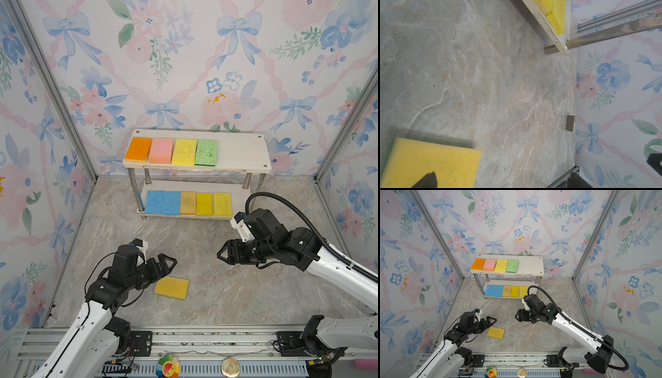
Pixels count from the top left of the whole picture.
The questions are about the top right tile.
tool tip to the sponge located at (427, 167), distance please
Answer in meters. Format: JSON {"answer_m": 0.108}
